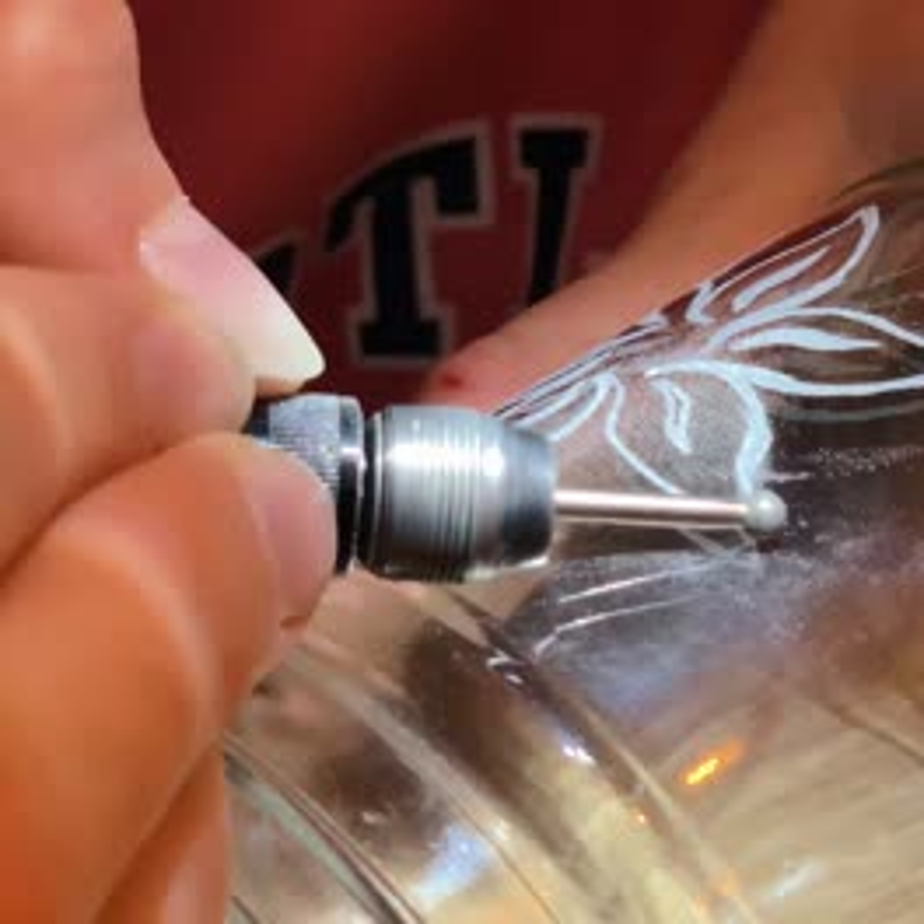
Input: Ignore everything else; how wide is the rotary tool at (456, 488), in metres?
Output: 0.017 metres.
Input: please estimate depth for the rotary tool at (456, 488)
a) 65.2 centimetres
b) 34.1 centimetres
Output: b) 34.1 centimetres
